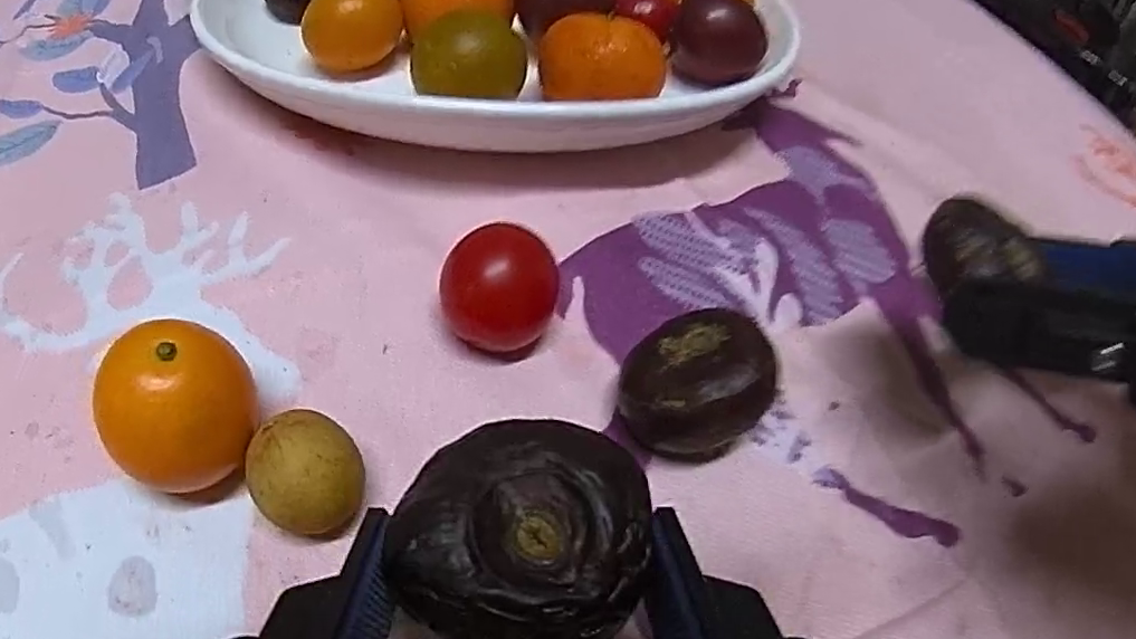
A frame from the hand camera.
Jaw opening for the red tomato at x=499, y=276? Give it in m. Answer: Maybe 0.029 meters.
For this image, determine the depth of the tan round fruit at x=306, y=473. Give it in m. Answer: The tan round fruit at x=306, y=473 sits about 0.127 meters away.
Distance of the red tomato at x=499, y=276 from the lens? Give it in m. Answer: It's about 0.160 meters away.
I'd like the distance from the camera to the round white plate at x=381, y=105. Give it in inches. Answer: 7.1 inches.
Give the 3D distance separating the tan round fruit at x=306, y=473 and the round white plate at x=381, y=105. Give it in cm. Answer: Somewhere around 10.6 centimeters.
